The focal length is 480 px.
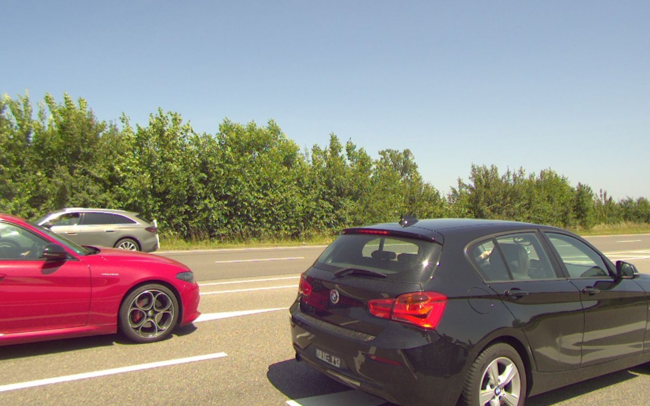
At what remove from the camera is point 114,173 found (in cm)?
1928

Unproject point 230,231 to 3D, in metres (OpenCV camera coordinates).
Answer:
(-4.39, 1.28, 21.85)

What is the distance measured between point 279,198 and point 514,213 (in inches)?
757

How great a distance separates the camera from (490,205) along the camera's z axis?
3340 centimetres

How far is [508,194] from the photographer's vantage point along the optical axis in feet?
114

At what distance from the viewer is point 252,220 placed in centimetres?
2215

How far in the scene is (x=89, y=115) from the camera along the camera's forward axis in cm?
1910

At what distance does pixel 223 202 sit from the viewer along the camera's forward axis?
2149 centimetres

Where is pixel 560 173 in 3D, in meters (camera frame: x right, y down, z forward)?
(18.32, -2.20, 38.88)

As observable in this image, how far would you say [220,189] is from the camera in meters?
21.5

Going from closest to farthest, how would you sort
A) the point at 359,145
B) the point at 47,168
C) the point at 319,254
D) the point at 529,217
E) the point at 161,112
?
the point at 319,254, the point at 47,168, the point at 161,112, the point at 359,145, the point at 529,217

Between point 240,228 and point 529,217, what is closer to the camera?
point 240,228

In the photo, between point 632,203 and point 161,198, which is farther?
point 632,203

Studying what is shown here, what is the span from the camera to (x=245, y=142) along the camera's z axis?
2385 centimetres

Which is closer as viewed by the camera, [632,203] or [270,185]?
[270,185]

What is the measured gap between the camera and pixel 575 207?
39.4 m

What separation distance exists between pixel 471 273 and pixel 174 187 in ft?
60.3

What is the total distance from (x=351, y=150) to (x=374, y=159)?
2122 millimetres

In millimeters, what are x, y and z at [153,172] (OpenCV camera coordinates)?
(-7529, -1272, 20303)

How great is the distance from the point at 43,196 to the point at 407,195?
21.4 meters

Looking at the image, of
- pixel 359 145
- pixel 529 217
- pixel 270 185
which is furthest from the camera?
pixel 529 217

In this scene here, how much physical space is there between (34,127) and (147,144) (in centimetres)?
594

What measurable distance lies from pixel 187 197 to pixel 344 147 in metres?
12.0
